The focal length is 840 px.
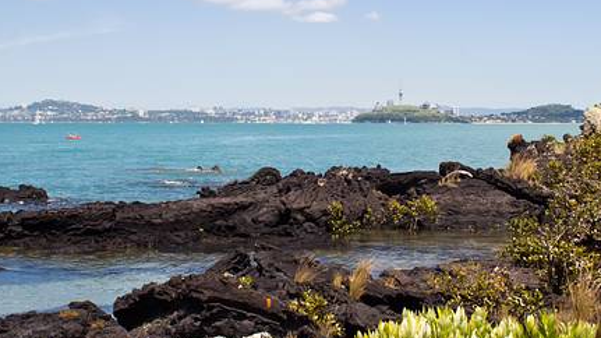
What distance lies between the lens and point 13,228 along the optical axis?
92.4 ft

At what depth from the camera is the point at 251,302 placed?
13.3m

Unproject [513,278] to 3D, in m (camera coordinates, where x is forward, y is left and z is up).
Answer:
(14.74, -3.80, -1.96)

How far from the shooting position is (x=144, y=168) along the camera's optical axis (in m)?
75.2

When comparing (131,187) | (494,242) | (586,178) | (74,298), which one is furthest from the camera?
(131,187)

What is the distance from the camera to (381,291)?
1470 centimetres

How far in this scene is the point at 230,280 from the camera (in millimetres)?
14040

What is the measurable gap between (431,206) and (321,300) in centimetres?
1769

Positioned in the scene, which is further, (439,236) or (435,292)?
(439,236)

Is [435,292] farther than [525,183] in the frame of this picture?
No

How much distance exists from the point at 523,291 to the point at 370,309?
240cm

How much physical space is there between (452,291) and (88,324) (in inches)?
223

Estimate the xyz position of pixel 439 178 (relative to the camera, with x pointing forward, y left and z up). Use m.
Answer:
(33.56, -5.65, -0.37)

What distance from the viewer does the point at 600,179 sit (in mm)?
15774

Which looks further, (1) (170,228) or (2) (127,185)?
(2) (127,185)

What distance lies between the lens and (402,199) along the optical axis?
105 ft

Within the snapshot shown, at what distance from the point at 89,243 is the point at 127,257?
7.96 ft

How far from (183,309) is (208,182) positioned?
4270cm

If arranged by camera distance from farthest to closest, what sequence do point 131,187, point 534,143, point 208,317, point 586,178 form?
point 131,187, point 534,143, point 586,178, point 208,317

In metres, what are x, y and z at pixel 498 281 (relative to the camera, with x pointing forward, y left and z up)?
(12.78, -3.05, -1.73)

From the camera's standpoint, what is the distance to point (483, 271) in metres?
14.2

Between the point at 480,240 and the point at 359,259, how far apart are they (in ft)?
17.6

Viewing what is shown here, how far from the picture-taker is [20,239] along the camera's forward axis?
27956mm
